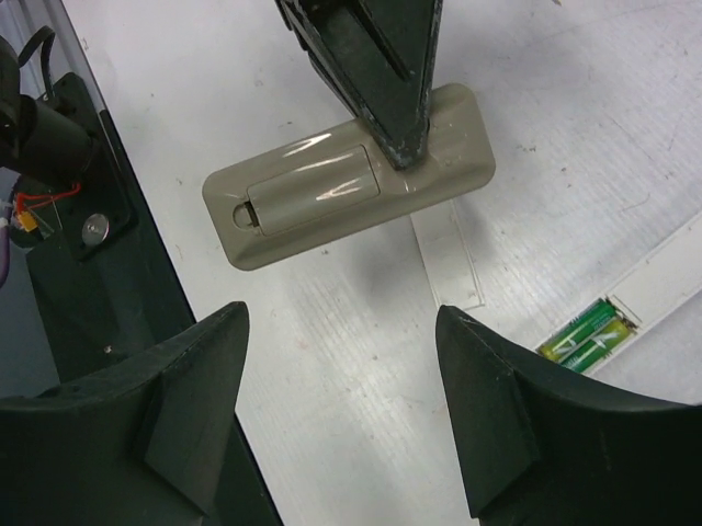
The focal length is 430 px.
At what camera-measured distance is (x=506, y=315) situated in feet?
0.855

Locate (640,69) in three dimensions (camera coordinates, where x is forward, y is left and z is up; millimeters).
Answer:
(268, -183, 121)

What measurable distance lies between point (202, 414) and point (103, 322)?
0.301 metres

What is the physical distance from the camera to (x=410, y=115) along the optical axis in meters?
0.179

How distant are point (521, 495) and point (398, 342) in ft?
0.646

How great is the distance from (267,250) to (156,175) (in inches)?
9.13

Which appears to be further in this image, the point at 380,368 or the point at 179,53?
the point at 179,53

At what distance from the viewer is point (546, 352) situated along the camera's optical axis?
229mm

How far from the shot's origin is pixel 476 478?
0.106 m

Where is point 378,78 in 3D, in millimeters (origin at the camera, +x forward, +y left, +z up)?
(176, -12, 75)

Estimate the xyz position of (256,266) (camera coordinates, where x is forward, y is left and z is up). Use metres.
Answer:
(0.205, 0.044, -0.003)

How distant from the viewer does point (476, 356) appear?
106 millimetres

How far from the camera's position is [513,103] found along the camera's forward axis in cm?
28.9

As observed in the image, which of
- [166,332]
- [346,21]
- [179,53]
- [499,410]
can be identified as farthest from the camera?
[179,53]

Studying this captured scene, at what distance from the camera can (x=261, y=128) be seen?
35.2 centimetres

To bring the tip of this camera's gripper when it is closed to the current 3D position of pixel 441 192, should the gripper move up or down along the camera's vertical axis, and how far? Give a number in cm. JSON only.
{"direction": "up", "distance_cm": 5.0}

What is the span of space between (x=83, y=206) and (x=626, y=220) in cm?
42.3

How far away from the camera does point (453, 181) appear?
0.190 meters

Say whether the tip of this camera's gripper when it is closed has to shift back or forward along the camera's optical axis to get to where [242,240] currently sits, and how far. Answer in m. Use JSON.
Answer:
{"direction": "forward", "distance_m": 0.046}

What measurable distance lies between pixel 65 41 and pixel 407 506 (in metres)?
0.553

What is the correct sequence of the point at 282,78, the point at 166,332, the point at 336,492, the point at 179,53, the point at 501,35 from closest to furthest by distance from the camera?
1. the point at 336,492
2. the point at 501,35
3. the point at 166,332
4. the point at 282,78
5. the point at 179,53

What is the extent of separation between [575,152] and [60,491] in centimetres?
29.6

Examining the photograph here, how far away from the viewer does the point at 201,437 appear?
10.4 cm

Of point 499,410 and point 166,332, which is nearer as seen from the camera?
point 499,410

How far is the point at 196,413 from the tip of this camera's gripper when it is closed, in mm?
61

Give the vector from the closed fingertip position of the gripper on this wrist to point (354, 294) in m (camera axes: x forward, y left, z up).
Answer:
(0.145, -0.007, -0.003)
